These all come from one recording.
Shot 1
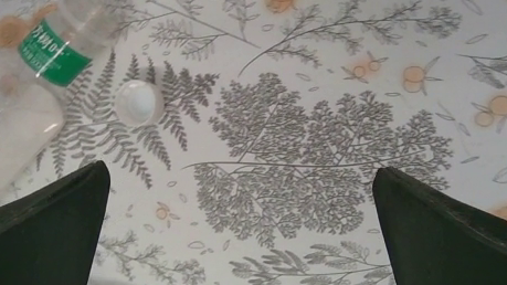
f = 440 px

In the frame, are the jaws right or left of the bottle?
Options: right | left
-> right
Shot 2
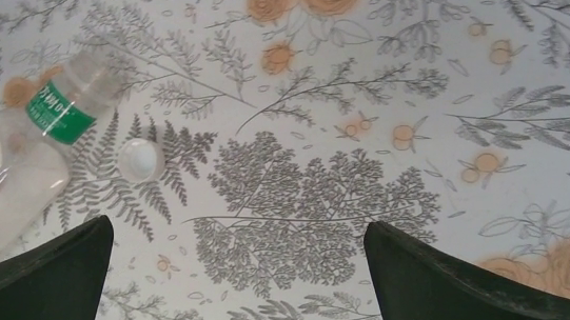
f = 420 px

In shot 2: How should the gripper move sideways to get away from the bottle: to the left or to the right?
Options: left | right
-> right
